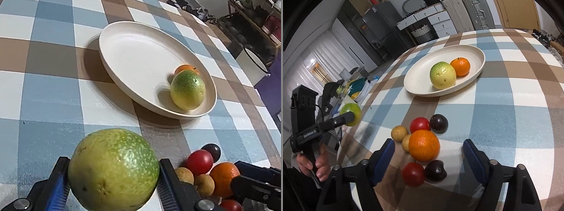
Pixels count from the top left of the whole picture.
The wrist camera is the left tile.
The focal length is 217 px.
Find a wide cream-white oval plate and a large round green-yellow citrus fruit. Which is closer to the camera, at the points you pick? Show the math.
Wide cream-white oval plate: at (130, 52), depth ≈ 32.7 cm
Large round green-yellow citrus fruit: at (113, 171), depth ≈ 9.4 cm
Comparison: 9.4 < 32.7
Answer: large round green-yellow citrus fruit
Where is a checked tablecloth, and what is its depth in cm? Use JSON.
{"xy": [7, 97], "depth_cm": 20.4}
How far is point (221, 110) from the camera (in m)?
0.34
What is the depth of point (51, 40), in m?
0.28
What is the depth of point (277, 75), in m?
1.14
